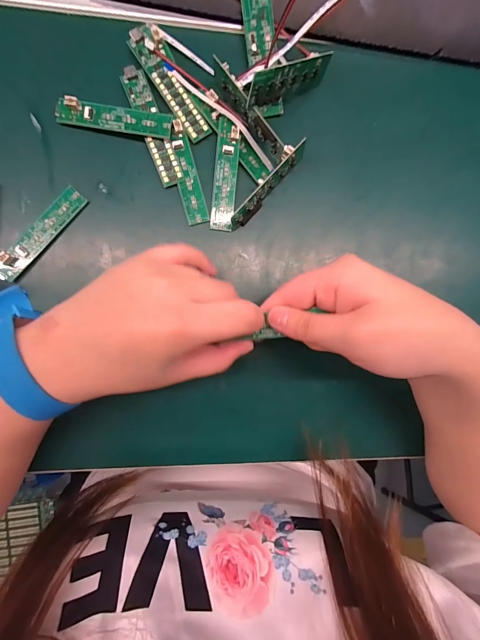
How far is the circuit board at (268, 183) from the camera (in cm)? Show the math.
Edges: (304, 146), (232, 227)
True size: about 8.5 cm
Size in pixels = sqrt((304 - 232)^2 + (227 - 146)^2) = 108 px
Focal length: about 290 px
Depth = focal length * true size / size in pixels = 290 * 8.5 / 108 = 22.8 cm
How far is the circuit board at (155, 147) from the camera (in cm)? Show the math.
Edges: (128, 65), (174, 185)
True size: about 9.7 cm
Size in pixels = sqrt((174 - 128)^2 + (185 - 65)^2) = 129 px
Depth = focal length * true size / size in pixels = 290 * 9.7 / 129 = 21.8 cm
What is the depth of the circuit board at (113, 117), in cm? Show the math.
Edges: (55, 108), (171, 127)
True size: about 8.7 cm
Size in pixels = sqrt((171 - 55)^2 + (127 - 108)^2) = 118 px
Depth = focal length * true size / size in pixels = 290 * 8.7 / 118 = 21.4 cm
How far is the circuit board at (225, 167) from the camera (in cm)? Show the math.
Edges: (230, 120), (220, 231)
True size: about 8.7 cm
Size in pixels = sqrt((230 - 220)^2 + (231 - 120)^2) = 111 px
Depth = focal length * true size / size in pixels = 290 * 8.7 / 111 = 22.7 cm
